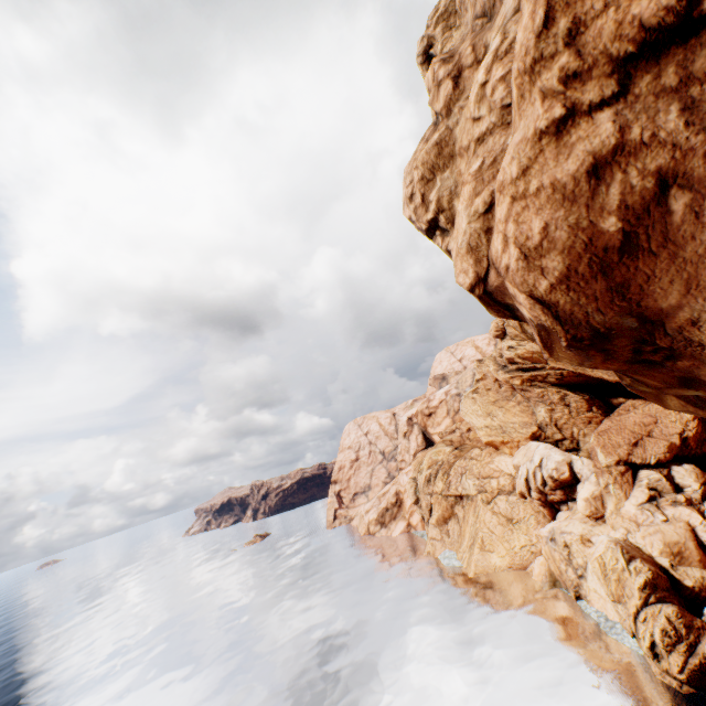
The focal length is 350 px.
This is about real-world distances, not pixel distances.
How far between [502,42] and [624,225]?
5.43 metres

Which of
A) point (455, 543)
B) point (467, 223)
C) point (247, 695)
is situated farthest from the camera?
point (455, 543)

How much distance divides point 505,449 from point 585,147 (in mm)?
60812

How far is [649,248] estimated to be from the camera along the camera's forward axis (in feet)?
16.7

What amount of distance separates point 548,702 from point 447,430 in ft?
167

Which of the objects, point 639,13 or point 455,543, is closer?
point 639,13

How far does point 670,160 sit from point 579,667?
38.5 m

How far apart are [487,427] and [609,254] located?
2379 inches

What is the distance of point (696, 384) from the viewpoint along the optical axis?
19.6 feet

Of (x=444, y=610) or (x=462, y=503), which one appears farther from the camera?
(x=462, y=503)

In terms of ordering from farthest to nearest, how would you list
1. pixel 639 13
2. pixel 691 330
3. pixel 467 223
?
pixel 467 223 → pixel 691 330 → pixel 639 13

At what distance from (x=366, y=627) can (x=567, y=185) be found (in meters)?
52.7

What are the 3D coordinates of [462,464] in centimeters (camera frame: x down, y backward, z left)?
(1986, -6262, -1947)

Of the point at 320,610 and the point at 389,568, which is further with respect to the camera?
the point at 389,568

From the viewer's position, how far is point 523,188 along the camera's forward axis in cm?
606

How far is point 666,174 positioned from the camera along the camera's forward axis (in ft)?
15.3

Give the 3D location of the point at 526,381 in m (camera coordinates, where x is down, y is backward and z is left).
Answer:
(3.85, -48.38, -23.81)

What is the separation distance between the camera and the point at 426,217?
10984 millimetres

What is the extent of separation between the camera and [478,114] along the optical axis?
8039mm

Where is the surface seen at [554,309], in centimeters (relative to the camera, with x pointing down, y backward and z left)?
(-77, -621, -354)

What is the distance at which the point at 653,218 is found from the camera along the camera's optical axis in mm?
4938

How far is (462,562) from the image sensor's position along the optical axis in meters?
52.0

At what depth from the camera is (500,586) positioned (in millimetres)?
43094
